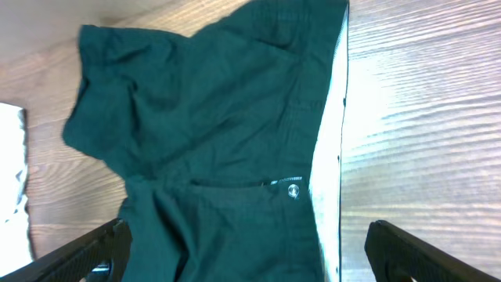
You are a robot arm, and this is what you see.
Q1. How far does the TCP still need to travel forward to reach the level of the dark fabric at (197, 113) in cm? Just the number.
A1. 29.8

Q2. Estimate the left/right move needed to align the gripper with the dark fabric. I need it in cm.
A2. left: 7.9

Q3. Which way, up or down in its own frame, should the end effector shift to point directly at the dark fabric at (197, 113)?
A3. down

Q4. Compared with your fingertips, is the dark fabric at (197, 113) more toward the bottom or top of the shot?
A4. top

